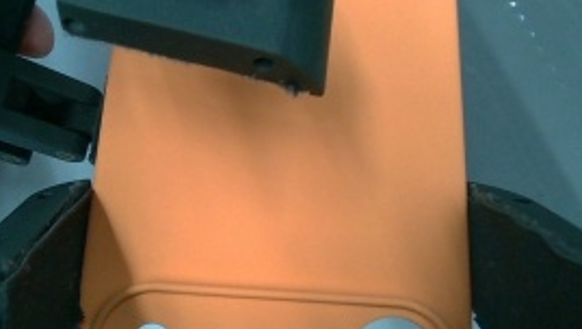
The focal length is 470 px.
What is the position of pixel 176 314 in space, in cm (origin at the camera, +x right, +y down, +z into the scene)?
(-1.9, 2.5, 7.5)

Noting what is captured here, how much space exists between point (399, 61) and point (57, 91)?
8.1 centimetres

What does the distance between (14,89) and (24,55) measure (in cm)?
2.5

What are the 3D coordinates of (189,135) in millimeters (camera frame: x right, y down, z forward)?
(-18, -5, 83)

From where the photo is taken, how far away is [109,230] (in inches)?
3.07

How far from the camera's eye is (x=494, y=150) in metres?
0.185

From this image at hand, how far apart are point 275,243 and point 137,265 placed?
0.94 inches

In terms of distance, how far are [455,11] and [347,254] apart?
51 mm

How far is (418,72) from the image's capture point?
0.299 feet

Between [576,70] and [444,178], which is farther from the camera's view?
[576,70]

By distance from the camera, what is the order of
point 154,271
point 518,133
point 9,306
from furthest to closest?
point 518,133, point 154,271, point 9,306

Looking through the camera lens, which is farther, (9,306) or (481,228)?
(481,228)

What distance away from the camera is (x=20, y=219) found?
0.067 metres

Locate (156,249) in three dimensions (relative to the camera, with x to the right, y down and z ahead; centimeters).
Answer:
(-2.3, 1.5, 7.8)

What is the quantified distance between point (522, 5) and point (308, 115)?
16.1 centimetres

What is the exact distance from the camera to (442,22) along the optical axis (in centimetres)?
9.4

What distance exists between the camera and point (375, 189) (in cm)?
8.5

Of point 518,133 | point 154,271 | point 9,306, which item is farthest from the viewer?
point 518,133

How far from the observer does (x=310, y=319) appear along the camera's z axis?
7.7 cm

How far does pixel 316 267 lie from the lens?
0.263 ft

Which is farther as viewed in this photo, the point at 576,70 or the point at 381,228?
the point at 576,70

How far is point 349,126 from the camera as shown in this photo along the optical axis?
0.286 feet

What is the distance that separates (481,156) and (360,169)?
0.114 meters
